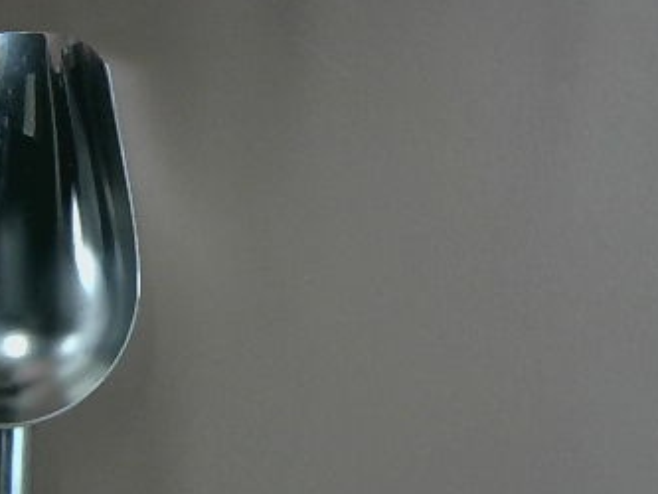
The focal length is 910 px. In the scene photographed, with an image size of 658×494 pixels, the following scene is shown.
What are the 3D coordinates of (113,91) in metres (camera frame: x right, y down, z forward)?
(-0.086, -0.062, 0.367)

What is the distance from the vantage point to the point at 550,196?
37.3 centimetres

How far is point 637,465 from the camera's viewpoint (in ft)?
1.28

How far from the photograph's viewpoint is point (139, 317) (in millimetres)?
380

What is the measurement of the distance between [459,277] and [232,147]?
108 millimetres

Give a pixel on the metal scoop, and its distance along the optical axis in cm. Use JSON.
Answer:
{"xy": [2, 236], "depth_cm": 35.2}

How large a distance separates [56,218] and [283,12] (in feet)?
0.39

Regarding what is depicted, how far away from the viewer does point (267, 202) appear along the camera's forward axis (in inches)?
14.69

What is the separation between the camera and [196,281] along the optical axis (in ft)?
1.24

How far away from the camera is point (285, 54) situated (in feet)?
1.20

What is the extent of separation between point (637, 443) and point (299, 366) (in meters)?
0.15

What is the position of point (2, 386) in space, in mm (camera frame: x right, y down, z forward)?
(-120, 51, 347)

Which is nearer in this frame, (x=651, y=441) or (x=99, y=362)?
(x=99, y=362)

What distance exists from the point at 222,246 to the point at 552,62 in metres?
0.15

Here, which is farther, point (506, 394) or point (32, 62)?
point (506, 394)

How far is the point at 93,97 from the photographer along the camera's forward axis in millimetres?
353

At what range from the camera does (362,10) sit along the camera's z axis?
1.188 feet
